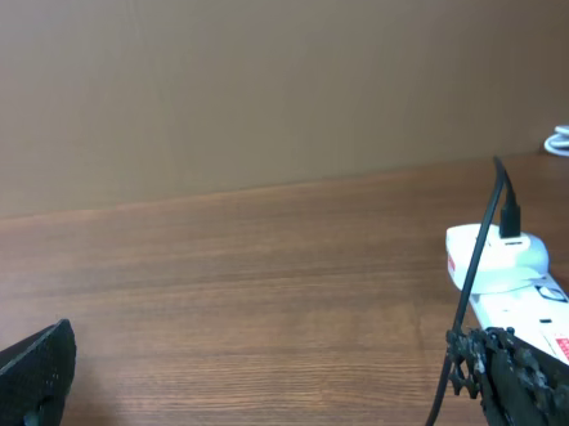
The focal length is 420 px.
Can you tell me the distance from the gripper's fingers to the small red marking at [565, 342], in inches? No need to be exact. 10
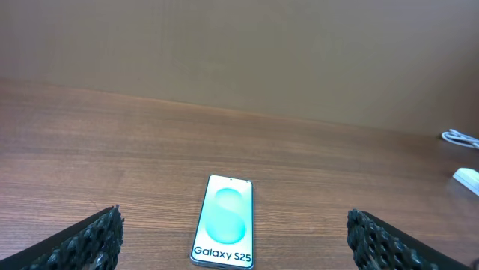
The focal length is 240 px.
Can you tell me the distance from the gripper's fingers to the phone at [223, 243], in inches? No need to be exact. 8
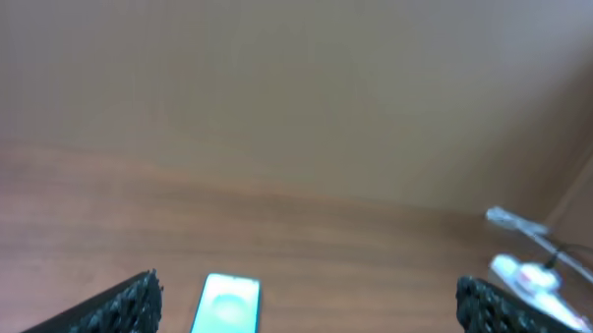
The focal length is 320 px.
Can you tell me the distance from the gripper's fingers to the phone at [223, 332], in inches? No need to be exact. 12
